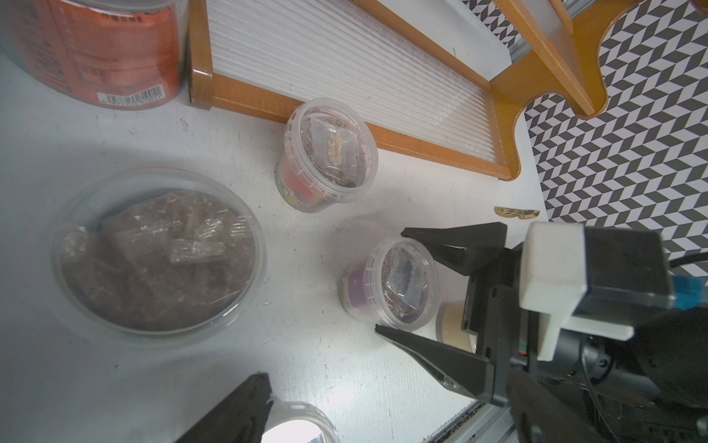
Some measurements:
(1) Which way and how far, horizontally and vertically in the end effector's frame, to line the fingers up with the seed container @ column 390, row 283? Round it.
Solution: It's 1 centimeter to the right and 3 centimeters down.
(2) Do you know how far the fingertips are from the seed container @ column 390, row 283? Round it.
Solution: 9 centimeters from the fingertips.
